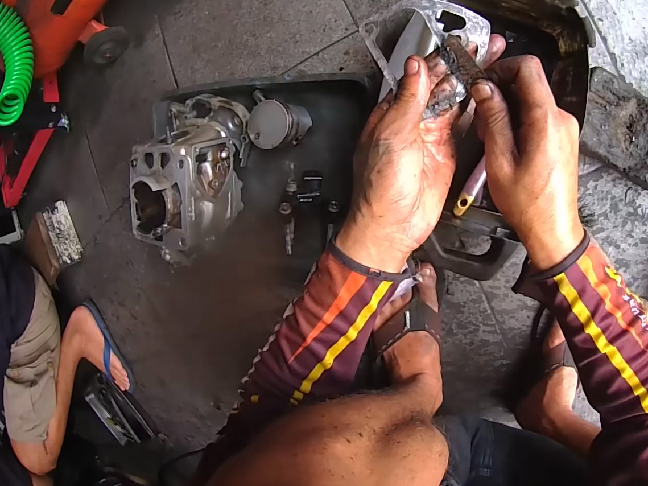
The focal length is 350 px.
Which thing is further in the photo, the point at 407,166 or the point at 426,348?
the point at 426,348

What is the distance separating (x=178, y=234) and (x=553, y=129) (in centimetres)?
39.4

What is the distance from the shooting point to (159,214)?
0.45m

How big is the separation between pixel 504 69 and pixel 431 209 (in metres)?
0.11

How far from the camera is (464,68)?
19.4cm

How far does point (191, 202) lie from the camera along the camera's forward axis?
390 mm

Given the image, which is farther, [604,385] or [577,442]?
[577,442]

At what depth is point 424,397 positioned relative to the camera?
352mm

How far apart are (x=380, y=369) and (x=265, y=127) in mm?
362

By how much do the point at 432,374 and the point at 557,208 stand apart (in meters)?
0.29

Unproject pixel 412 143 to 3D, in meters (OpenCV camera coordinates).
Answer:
(0.051, -0.059, 0.197)

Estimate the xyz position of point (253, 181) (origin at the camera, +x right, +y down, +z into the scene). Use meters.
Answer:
(-0.105, -0.086, 0.499)

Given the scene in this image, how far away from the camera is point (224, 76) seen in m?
0.47

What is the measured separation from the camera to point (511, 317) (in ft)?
1.43

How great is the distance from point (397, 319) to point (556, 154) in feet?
1.02

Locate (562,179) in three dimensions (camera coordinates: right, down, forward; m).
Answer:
(0.145, -0.039, 0.176)

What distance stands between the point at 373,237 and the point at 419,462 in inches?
5.70

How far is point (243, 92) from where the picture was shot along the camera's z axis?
0.47 meters

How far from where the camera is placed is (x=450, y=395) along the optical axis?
504 millimetres

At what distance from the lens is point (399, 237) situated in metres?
0.23
